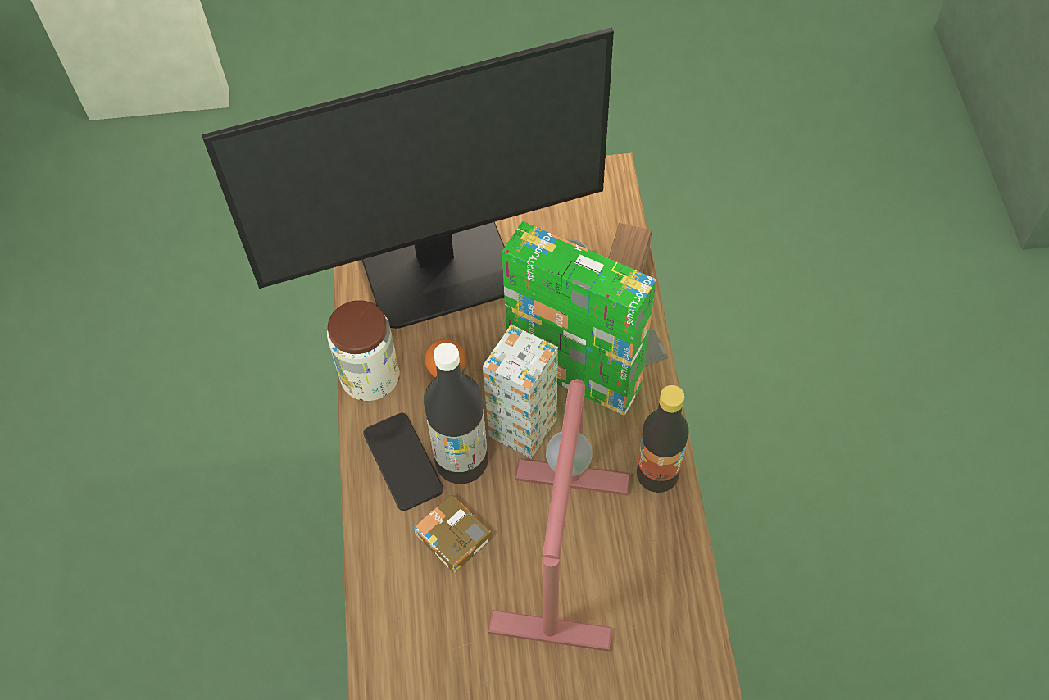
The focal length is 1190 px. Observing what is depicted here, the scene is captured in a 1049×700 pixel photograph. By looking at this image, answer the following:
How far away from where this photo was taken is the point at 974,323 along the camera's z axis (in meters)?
2.610

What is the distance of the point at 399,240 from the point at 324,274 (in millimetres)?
971

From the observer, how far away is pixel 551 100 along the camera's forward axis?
1.622 m

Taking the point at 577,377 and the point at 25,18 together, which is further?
the point at 25,18

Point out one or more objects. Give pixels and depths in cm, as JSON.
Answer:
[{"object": "box", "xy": [581, 312], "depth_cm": 156.5}, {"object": "bottle", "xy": [663, 443], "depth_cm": 155.0}]

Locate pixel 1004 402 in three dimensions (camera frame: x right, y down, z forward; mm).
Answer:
(1009, 111, 2509)

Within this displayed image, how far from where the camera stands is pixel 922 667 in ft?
7.316

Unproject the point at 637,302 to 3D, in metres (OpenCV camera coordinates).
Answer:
(0.142, -0.059, 1.498)

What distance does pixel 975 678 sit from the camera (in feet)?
7.278

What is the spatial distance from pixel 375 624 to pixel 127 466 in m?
1.085

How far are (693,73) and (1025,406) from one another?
3.731ft

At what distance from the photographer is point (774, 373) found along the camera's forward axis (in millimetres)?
2554

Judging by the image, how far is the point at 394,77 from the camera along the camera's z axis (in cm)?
300.4

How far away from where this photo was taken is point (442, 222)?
176.9cm

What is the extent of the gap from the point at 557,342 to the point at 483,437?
6.74 inches

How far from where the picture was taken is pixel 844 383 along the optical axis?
99.98 inches

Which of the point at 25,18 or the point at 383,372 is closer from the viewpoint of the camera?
the point at 383,372

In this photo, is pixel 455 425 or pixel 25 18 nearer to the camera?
pixel 455 425
